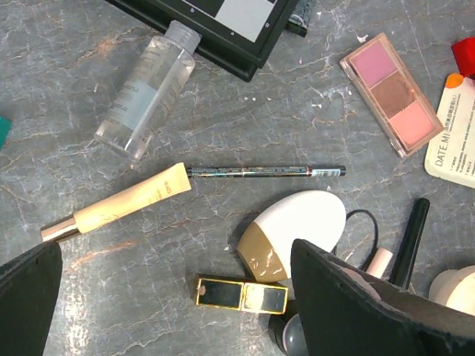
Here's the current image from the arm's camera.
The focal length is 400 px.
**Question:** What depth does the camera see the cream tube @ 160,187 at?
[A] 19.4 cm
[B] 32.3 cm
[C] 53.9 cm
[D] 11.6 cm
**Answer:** B

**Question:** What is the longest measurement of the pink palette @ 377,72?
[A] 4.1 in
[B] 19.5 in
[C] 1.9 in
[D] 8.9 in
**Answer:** A

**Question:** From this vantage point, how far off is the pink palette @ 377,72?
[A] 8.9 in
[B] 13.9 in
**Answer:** B

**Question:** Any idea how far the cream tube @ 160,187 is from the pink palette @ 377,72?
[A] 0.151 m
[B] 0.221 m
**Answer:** B

